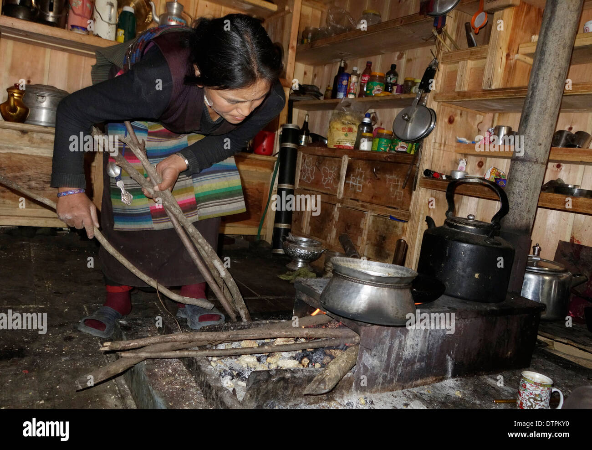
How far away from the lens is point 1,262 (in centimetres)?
271

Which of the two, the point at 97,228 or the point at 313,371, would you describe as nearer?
the point at 313,371

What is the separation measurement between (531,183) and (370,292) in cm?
130

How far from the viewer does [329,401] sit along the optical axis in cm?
139

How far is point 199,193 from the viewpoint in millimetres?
1945

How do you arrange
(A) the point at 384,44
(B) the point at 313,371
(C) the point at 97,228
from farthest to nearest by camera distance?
(A) the point at 384,44, (C) the point at 97,228, (B) the point at 313,371

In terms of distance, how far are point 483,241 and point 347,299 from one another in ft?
2.37

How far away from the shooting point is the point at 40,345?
171 centimetres

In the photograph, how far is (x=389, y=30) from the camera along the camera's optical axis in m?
3.33

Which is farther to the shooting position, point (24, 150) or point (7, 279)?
point (24, 150)

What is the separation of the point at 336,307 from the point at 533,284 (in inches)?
55.0

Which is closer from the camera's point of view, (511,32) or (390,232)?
(511,32)

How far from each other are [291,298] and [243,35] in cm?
188

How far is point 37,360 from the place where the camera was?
159cm

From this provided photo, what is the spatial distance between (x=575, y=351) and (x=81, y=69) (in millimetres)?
4188

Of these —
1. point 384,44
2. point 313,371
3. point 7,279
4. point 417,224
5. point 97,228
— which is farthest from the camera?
point 384,44

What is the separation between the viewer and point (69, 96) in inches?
60.2

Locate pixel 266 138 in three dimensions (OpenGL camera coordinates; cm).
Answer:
(-29, 85, -417)

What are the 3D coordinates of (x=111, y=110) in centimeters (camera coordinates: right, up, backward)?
(-67, 42, -155)

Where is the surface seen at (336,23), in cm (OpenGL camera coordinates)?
(40, 199, -419)

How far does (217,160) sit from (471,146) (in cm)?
198

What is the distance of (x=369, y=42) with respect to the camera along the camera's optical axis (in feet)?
12.1

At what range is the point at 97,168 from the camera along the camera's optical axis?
3514 mm
